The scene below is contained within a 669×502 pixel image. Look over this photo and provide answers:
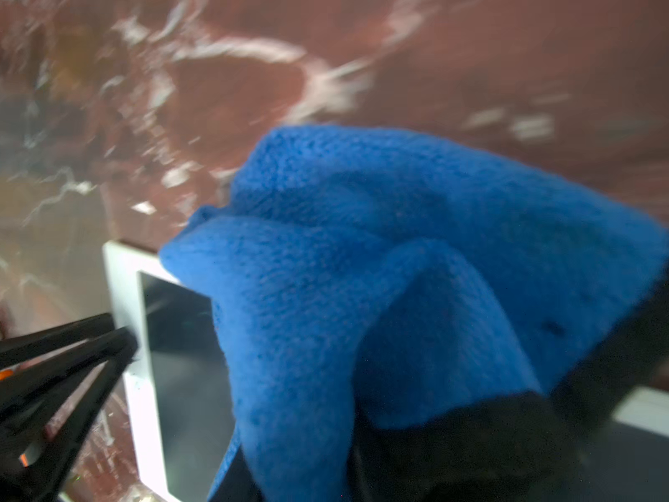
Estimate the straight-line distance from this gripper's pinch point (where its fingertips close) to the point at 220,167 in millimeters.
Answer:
86

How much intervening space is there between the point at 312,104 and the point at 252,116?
0.074 feet

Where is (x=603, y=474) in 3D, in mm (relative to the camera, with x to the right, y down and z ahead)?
(67, 52, 79)

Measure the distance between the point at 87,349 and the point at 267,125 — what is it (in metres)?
0.129

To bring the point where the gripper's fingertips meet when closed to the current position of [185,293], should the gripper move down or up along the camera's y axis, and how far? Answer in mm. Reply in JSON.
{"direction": "up", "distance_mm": 31}

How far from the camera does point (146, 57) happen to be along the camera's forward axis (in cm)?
10.5

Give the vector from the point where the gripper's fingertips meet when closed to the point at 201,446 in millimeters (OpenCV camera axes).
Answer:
(-63, 49, 52)

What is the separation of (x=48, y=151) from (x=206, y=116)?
127mm

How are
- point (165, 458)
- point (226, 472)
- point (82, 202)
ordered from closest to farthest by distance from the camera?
point (226, 472) < point (82, 202) < point (165, 458)

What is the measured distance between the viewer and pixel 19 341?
12.0 centimetres

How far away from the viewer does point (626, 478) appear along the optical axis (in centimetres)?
7.7

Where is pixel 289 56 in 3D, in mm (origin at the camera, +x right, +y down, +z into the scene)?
(-14, -55, 84)

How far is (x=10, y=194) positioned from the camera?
6.99 inches

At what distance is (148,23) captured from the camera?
0.329ft

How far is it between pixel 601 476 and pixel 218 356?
0.128 m

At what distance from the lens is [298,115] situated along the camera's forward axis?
0.286 feet

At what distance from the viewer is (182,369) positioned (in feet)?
0.450

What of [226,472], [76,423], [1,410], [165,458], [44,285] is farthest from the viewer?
[44,285]

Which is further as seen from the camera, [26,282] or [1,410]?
[26,282]

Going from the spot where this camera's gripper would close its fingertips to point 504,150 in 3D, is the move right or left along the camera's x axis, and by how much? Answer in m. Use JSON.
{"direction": "right", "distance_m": 0.049}

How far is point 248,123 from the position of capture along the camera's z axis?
0.094m

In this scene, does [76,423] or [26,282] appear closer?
[76,423]

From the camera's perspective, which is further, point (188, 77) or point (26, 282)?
point (26, 282)

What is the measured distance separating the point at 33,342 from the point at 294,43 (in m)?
0.170

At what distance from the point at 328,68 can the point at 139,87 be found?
0.283ft

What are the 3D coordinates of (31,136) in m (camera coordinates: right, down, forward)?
(-0.181, -0.064, 0.150)

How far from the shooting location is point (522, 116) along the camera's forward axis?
0.068m
